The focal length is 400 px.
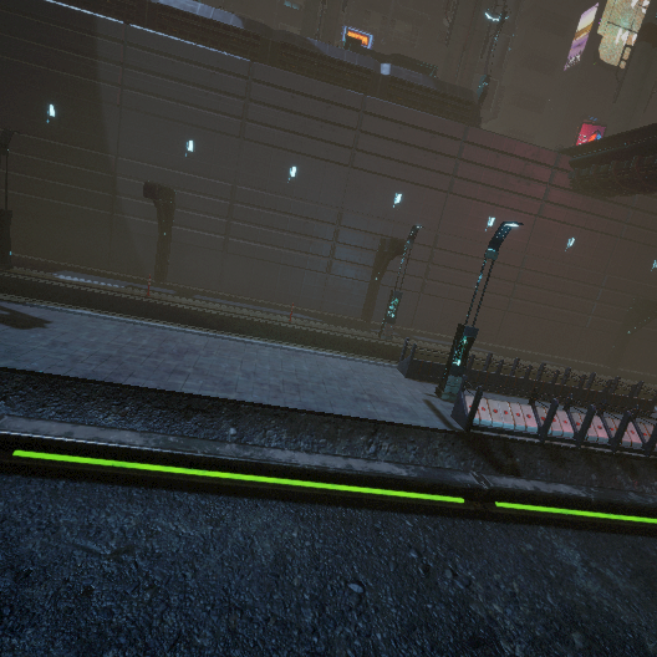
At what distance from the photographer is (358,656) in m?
5.11

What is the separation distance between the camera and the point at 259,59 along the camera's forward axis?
69.6 ft

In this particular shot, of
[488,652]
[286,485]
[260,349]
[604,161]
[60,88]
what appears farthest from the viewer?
[604,161]

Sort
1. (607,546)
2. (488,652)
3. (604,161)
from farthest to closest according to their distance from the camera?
(604,161) → (607,546) → (488,652)

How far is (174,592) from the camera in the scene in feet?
17.9

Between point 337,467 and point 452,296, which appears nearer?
point 337,467

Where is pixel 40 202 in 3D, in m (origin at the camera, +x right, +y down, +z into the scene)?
(-14.87, -6.47, 20.86)

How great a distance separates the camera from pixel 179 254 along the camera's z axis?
22553mm

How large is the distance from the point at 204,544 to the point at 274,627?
1808 millimetres

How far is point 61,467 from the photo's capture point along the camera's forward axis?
720 centimetres

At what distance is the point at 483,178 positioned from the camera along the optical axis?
23.7m

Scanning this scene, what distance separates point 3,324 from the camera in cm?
1103

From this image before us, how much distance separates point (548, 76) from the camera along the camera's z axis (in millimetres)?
35721

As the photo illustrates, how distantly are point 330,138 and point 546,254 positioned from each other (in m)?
15.3

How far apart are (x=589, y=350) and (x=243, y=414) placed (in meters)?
27.1

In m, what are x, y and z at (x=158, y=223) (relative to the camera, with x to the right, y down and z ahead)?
(-8.92, -5.48, 21.18)

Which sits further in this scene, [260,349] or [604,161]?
[604,161]

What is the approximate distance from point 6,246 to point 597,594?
2258 centimetres

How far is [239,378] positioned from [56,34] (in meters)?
20.3

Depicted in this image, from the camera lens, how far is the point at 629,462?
1148 centimetres

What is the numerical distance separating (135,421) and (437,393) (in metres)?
8.95

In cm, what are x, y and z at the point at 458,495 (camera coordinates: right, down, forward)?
(296, 382, 889)
